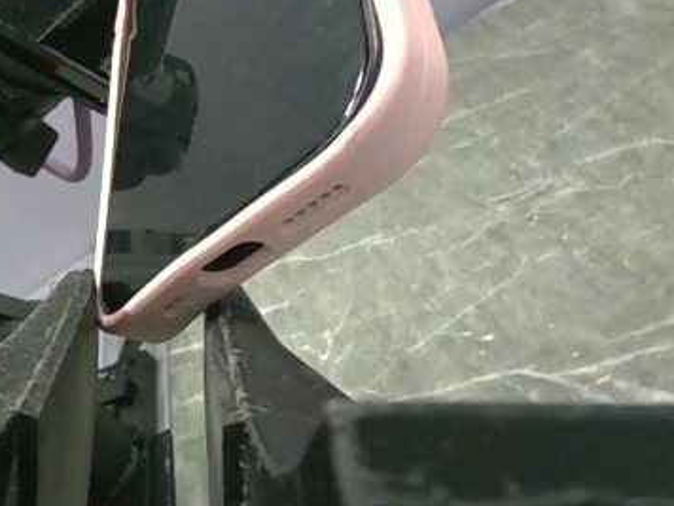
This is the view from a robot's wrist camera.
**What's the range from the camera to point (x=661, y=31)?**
554 mm.

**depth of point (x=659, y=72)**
527 mm.

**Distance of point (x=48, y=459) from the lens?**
92 mm.

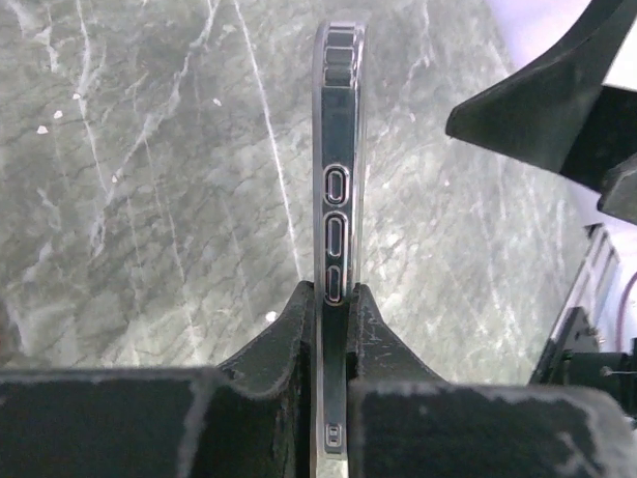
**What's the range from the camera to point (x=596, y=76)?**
198 mm.

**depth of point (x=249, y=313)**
257 mm.

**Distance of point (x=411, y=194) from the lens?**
368 mm.

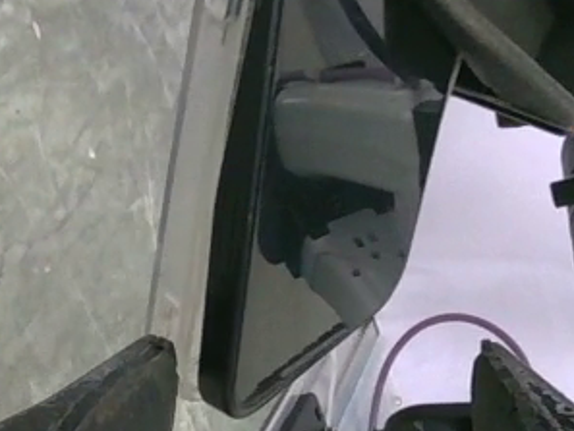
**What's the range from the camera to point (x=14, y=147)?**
399 mm.

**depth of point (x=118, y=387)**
116 mm.

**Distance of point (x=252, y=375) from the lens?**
169 mm.

